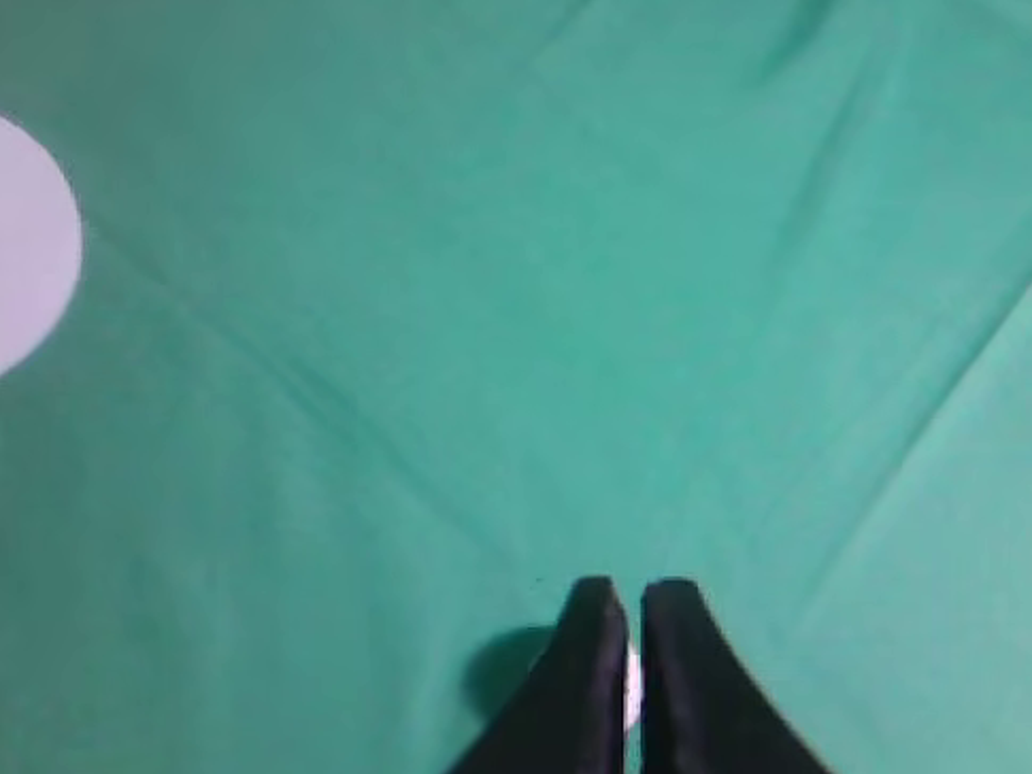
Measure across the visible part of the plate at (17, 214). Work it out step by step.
Physical span: about 10.4 cm
Endpoints: (17, 124), (17, 366)
Span in the image = 366 - 124 = 242 px
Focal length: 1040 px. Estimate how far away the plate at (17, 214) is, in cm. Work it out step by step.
Distance from the camera = focal length * physical span / span in the image = 1040 * 10.4 / 242 = 44.7 cm
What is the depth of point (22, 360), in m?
0.422
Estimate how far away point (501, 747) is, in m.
0.081
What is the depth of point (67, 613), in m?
0.394
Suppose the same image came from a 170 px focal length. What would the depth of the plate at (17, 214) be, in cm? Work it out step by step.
Distance from the camera = focal length * physical span / span in the image = 170 * 10.4 / 242 = 7.3 cm
